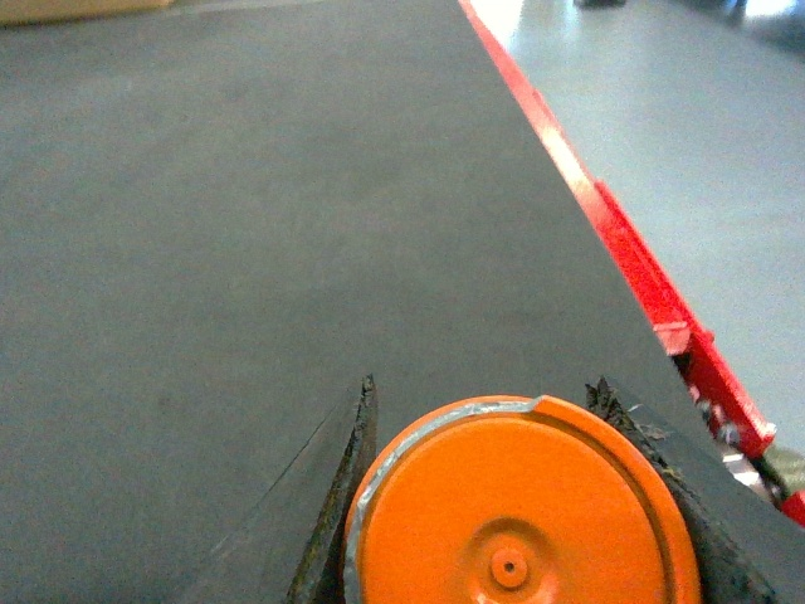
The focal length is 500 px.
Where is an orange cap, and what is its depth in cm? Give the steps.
Position in the image: (501, 500)
Edge pixels: (355, 500), (672, 500)
Span in the image = 672 - 355 = 317 px
True span ~ 4.2 cm
Distance from the camera = focal length * true span / span in the image = 500 * 4.2 / 317 = 6.6 cm
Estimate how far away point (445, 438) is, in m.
0.07
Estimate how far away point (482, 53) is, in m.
0.82
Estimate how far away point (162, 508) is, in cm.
29.0
